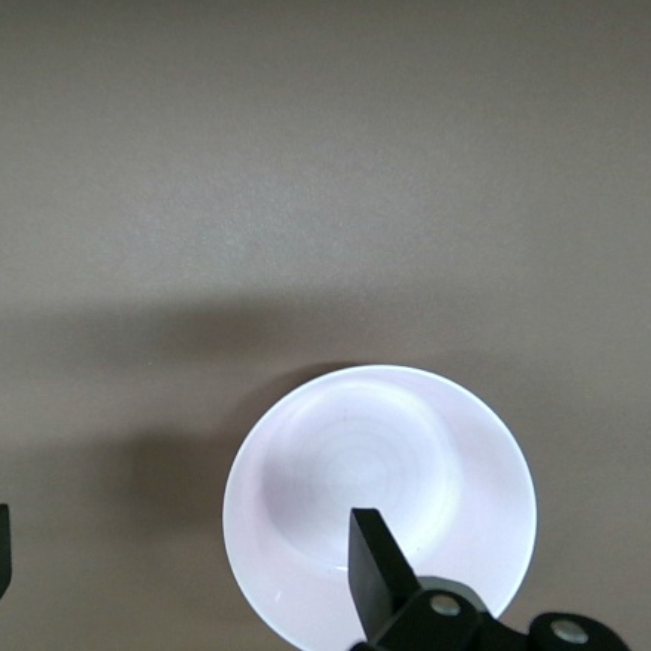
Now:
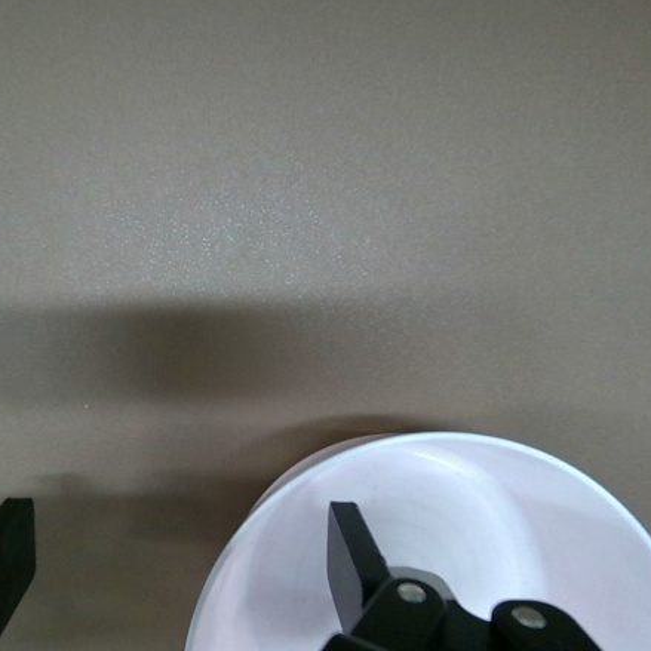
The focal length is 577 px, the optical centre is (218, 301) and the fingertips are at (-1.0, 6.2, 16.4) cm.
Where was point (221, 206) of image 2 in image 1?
[234, 225]
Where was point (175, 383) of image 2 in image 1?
[207, 348]
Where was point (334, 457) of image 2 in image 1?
[314, 389]
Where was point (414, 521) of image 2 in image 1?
[373, 432]
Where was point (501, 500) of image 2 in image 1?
[432, 416]
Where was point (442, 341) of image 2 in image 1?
[389, 310]
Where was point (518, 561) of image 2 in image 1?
[445, 457]
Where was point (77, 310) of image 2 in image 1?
[141, 300]
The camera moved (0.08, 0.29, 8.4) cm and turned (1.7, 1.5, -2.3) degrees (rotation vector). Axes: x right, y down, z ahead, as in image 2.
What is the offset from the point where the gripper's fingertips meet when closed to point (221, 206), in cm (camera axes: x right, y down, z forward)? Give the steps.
Match in image 1: (234, 225)
Lens distortion: small
Corrected for the turn = (234, 225) rotated by (-1.7, -1.5, 2.3) degrees = (222, 243)
Disparity in y = 243 - 206 = 37 px
Pixels from centre = 243 - 301 = -58 px
Depth = (focal length * move down - pixels from centre * move ahead) / disparity = (577 * 0.29 - (-58) * 8.4) / 37 = (167.33 - (-487.2)) / 37 = 654.53 / 37 = 17.7 cm
Right of the camera = (x - centre x) * depth / focal length = (221 - 218) * 17.7 / 577 = 0.1 cm
Down from the camera = (y - centre y) * depth / focal length = (206 - 301) * 17.7 / 577 = -2.9 cm
Offset = (right, down, depth) - fingertips = (0.1, -2.9, 17.7) - (-1.0, 6.2, 16.4) = (1.1, -9.1, 1.3) cm
Between the fingers? no
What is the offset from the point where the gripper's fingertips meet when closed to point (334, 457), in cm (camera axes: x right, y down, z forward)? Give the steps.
Match in image 1: (314, 389)
Lens distortion: small
Corrected for the turn = (314, 389) rotated by (-1.7, -1.5, 2.3) degrees = (295, 410)
Disparity in y = 410 - 457 = -47 px
Pixels from centre = 410 - 301 = 109 px
Depth = (focal length * move down - pixels from centre * move ahead) / disparity = (577 * 0.29 - 109 * 8.4) / (-47) = (167.33 - 915.6) / (-47) = -748.27 / (-47) = 15.9 cm
Right of the camera = (x - centre x) * depth / focal length = (334 - 218) * 15.9 / 577 = 3.2 cm
Down from the camera = (y - centre y) * depth / focal length = (457 - 301) * 15.9 / 577 = 4.3 cm
Offset = (right, down, depth) - fingertips = (3.2, 4.3, 15.9) - (-1.0, 6.2, 16.4) = (4.2, -1.9, -0.5) cm
Between the fingers? no
